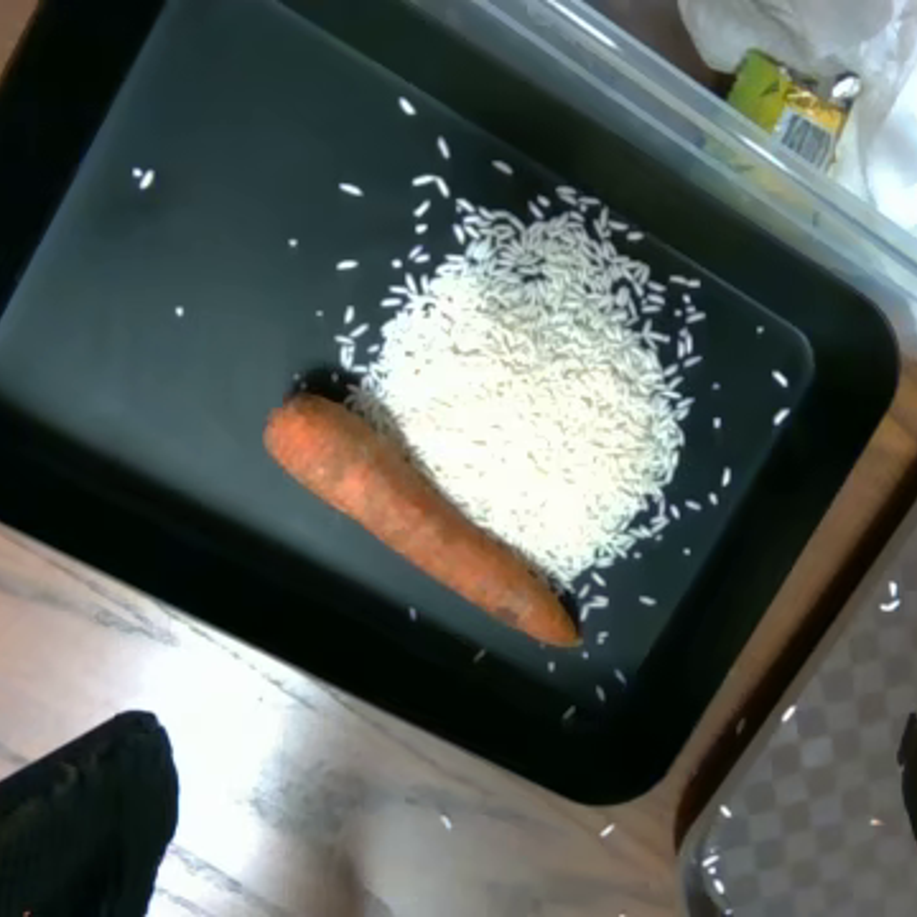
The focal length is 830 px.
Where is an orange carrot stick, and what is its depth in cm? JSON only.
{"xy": [337, 457], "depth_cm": 25.5}
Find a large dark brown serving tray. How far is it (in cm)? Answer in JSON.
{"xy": [100, 332], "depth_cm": 26.8}
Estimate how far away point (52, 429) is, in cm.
27.1
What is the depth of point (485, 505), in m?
0.286
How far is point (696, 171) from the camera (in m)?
0.238
